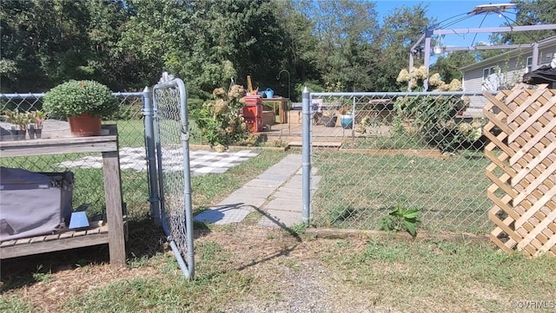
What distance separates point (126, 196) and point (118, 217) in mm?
1848

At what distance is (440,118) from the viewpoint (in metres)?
6.91

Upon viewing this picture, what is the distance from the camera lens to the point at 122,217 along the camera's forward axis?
8.32ft

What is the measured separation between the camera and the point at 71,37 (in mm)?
19828

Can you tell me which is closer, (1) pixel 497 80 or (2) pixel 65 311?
(2) pixel 65 311

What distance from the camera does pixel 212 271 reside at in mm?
2518

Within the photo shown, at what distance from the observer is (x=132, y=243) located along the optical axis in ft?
9.82

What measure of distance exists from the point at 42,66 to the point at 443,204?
20.8m

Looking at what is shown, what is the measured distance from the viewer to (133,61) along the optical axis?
21.9 metres

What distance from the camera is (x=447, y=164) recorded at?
20.4 ft

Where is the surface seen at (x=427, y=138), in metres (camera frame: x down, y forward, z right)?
(-0.37, 7.51, 3.08)

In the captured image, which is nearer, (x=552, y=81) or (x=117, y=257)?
(x=117, y=257)

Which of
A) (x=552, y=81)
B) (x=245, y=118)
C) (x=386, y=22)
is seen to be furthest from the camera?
(x=386, y=22)

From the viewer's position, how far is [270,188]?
191 inches

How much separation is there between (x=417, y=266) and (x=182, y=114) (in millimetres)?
1909

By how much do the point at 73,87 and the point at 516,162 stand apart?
311 cm

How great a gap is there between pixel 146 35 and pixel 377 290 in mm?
22739

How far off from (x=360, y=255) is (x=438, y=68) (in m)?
32.4

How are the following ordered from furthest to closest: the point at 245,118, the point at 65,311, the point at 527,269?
the point at 245,118, the point at 527,269, the point at 65,311

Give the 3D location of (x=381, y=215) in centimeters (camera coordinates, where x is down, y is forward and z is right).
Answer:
(59, 364, 103)

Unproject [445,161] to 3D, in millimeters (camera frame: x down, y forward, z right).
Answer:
(92, 6480, 2964)

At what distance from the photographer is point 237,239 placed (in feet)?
10.2

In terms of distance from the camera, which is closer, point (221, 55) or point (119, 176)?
point (119, 176)
